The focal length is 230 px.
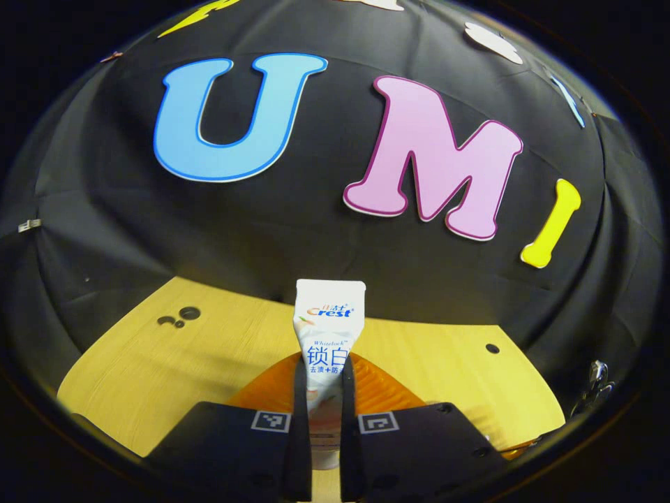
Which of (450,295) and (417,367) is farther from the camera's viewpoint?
(450,295)

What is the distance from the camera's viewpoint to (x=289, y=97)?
11.01 inches

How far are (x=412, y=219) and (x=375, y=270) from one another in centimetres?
14.3

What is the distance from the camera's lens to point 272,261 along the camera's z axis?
459 mm

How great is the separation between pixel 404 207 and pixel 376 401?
1.194 feet

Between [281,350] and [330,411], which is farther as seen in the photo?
[281,350]

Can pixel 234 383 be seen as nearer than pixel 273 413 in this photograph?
No

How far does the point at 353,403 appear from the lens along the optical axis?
0.263 ft

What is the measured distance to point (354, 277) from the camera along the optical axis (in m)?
0.474

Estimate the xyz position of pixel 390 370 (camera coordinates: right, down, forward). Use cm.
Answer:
(12.0, 28.3, 40.0)

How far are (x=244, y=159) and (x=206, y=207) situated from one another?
0.451 ft

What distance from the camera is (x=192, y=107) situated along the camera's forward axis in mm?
260

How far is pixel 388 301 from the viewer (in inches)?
20.25

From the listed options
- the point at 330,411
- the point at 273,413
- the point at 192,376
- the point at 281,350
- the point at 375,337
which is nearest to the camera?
the point at 273,413

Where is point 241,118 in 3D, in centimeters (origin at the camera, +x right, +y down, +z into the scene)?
(-15.5, -25.7, 29.1)

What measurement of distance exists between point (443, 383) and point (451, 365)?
75 millimetres

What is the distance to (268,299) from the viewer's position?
0.532m

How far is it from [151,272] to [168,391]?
0.402 metres

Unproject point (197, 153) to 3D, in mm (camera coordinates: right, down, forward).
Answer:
(-243, -203, 311)

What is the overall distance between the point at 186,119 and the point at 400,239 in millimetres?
489

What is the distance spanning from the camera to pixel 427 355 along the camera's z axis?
0.457 metres

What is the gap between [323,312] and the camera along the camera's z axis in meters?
0.138

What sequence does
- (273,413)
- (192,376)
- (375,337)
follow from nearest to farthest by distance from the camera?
(273,413) < (192,376) < (375,337)
